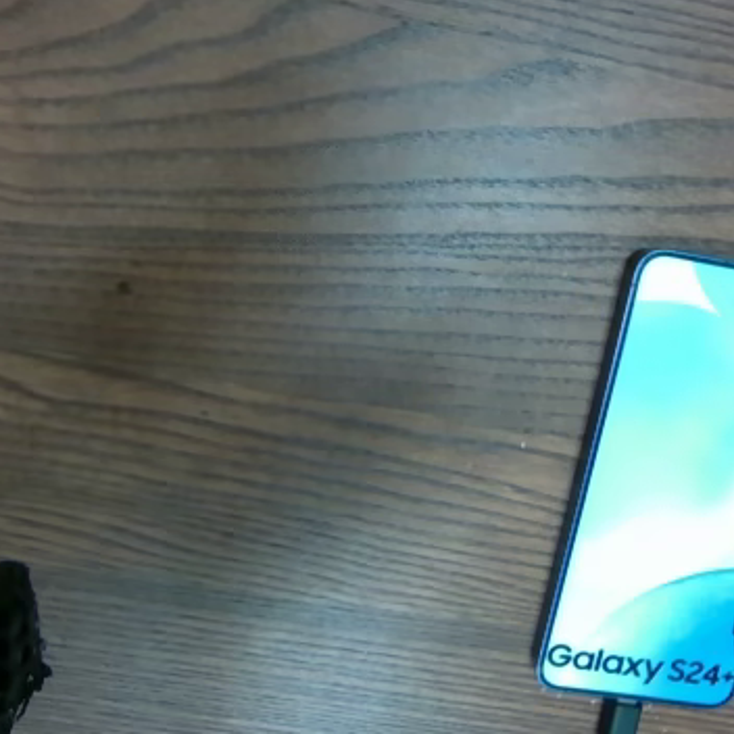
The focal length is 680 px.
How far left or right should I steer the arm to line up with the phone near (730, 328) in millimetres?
right 118
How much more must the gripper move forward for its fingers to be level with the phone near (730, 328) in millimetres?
130
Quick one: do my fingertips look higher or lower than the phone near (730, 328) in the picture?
lower
